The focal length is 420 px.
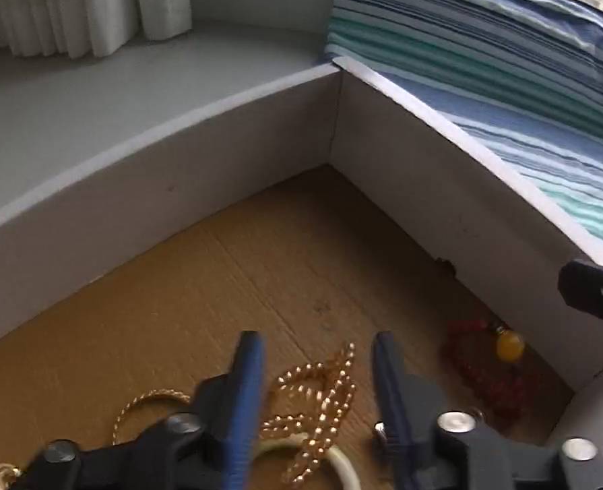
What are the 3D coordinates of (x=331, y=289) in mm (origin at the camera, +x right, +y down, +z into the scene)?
(21, 31, 288)

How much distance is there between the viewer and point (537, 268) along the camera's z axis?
0.759 feet

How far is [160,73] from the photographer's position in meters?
0.475

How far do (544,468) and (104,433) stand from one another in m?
0.238

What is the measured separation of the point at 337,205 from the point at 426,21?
0.296 meters

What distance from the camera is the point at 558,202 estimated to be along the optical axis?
0.363 meters

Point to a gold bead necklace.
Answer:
(318, 411)

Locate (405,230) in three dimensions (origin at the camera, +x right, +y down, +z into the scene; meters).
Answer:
(0.083, -0.012, 0.323)

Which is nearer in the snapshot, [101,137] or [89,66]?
[101,137]

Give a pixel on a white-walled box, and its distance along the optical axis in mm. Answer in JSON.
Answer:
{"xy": [182, 195], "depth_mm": 293}

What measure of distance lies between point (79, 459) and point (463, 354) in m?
0.245

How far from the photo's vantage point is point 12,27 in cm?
47.3

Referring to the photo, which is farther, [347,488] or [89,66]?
[89,66]

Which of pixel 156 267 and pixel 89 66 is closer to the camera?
pixel 156 267

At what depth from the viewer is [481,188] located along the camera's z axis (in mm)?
242

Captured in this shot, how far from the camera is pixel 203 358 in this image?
25.2cm

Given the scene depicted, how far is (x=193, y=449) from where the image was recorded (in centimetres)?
7.5

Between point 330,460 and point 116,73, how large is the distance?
1.670 ft

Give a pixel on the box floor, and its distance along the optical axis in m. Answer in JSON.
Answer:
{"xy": [250, 263], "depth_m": 0.298}

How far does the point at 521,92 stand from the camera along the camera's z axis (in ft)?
1.505
